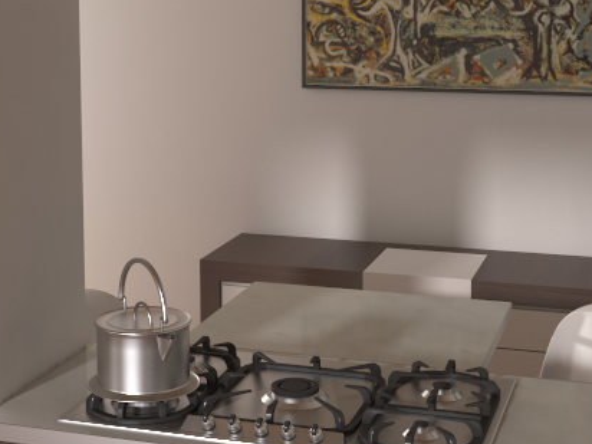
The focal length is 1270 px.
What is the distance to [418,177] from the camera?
5.22m

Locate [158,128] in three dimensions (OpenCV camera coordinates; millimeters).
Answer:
(-596, -405, 5500)

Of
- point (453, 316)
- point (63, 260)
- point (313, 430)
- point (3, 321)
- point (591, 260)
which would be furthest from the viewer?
point (591, 260)

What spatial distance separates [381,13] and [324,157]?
2.12 feet

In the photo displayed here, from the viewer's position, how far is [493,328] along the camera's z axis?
3.57m

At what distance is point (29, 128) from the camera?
8.42ft

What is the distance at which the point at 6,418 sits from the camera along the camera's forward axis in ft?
8.08

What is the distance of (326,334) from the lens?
351 centimetres

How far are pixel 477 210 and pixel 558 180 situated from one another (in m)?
0.34

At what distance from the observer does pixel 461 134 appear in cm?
513

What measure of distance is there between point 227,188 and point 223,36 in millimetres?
653

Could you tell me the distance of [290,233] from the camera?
5.42 meters

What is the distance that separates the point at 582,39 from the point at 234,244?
1.60 meters

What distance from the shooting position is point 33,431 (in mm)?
2420

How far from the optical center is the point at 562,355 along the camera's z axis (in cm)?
360

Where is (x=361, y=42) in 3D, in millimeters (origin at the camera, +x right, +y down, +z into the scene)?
(266, -730, 5153)

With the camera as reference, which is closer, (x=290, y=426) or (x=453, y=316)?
(x=290, y=426)

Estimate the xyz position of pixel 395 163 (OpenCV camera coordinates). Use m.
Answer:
(0.41, -0.24, 5.23)

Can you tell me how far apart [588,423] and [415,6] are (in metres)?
2.87

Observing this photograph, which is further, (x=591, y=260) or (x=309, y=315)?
(x=591, y=260)

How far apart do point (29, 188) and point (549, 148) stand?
2.91m

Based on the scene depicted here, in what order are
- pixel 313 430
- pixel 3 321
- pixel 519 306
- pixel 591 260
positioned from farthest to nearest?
pixel 591 260 → pixel 519 306 → pixel 3 321 → pixel 313 430
